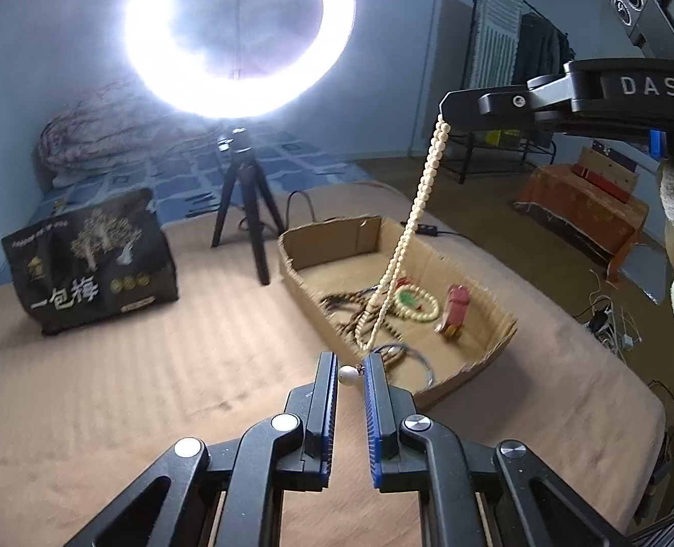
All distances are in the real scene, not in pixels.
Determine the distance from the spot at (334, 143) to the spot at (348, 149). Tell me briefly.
Estimated: 12 centimeters.
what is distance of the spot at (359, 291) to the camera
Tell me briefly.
Roughly 39 centimeters.
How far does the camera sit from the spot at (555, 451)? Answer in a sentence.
I'd say 22 centimeters.
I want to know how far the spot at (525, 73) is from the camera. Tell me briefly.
Somewhere near 157 centimeters.
